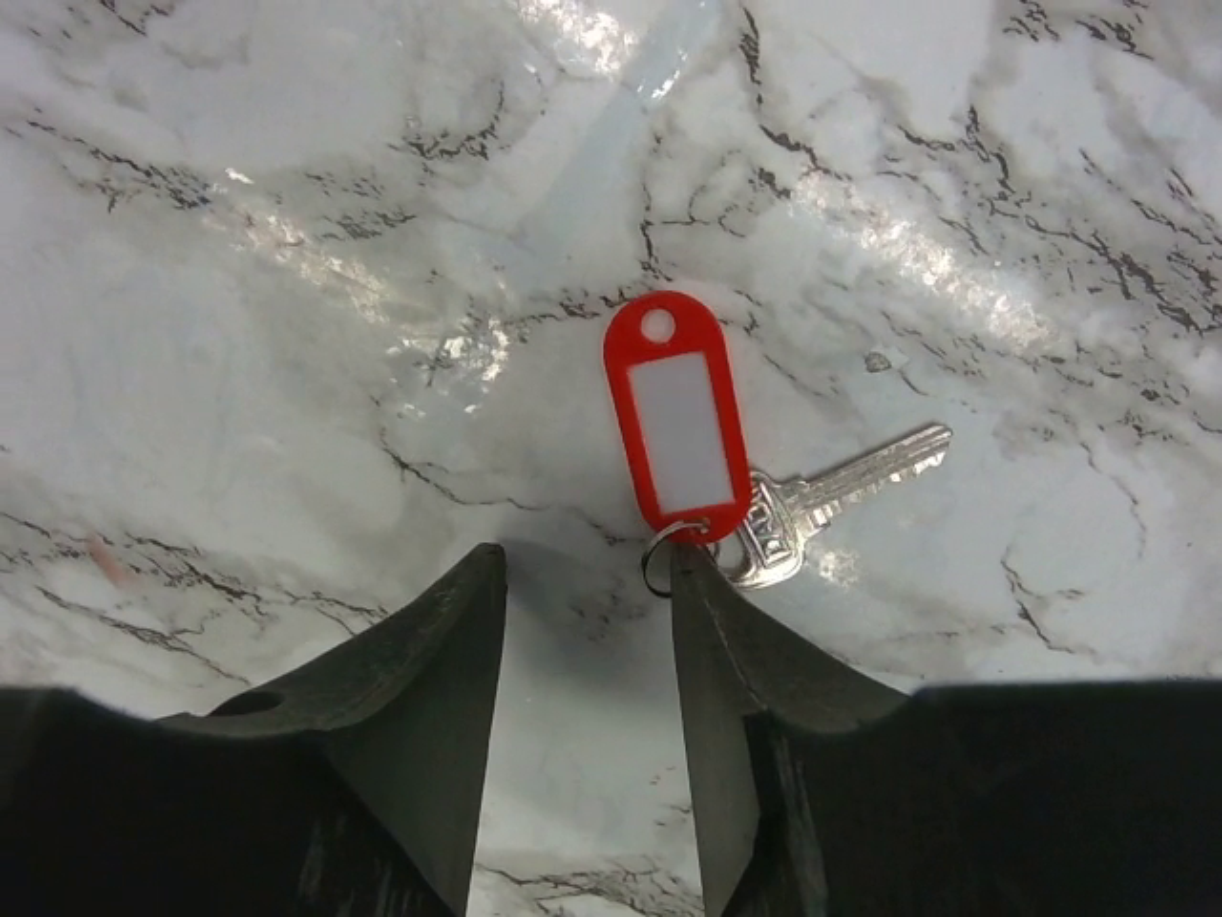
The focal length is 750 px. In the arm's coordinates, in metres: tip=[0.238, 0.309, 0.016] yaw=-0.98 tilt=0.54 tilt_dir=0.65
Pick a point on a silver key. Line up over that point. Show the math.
Silver key: at (791, 511)
Spot straight below the gripper: (586, 553)
Offset right in the image ≈ 0.041 m
Offset up in the image ≈ 0.010 m
Image right, in the arm's axes = (cos(yaw), sin(yaw)) = (cos(-0.98), sin(-0.98)) = (0.557, -0.830)
Image up, in the arm's axes = (-sin(yaw), cos(yaw)) = (0.830, 0.557)
Move = offset right × image right + offset up × image up = 0.041 × (0.557, -0.830) + 0.010 × (0.830, 0.557) = (0.031, -0.028) m
Target = tip + move = (0.238, 0.309) + (0.031, -0.028) = (0.269, 0.281) m
Distance to move = √(0.031² + (-0.028)²) = 0.042 m
Lined up already (within 0.02 m)? 0.042 ≥ 0.02, so no
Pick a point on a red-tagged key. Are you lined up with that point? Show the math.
Red-tagged key: at (663, 348)
Spot straight below the gripper: (586, 553)
Offset right in the image ≈ 0.015 m
Offset up in the image ≈ 0.043 m
Image right, in the arm's axes = (cos(yaw), sin(yaw)) = (cos(-0.98), sin(-0.98)) = (0.557, -0.830)
Image up, in the arm's axes = (-sin(yaw), cos(yaw)) = (0.830, 0.557)
Move = offset right × image right + offset up × image up = 0.015 × (0.557, -0.830) + 0.043 × (0.830, 0.557) = (0.044, 0.012) m
Target = tip + move = (0.238, 0.309) + (0.044, 0.012) = (0.282, 0.321) m
Distance to move = √(0.044² + 0.012²) = 0.046 m
Lined up (within 0.02 m)? 0.046 ≥ 0.02, so no
